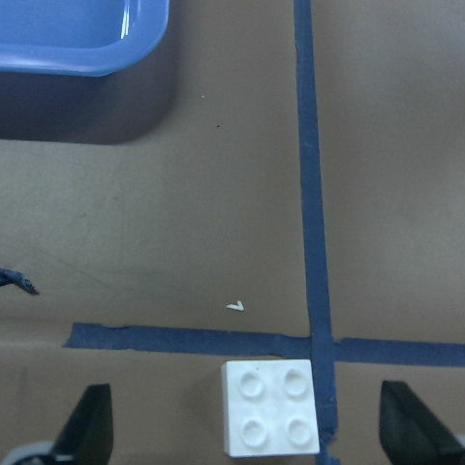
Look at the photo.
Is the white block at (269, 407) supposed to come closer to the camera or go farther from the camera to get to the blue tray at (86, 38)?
farther
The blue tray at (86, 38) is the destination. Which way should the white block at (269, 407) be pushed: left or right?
left
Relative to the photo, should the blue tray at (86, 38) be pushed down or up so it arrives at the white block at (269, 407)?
down
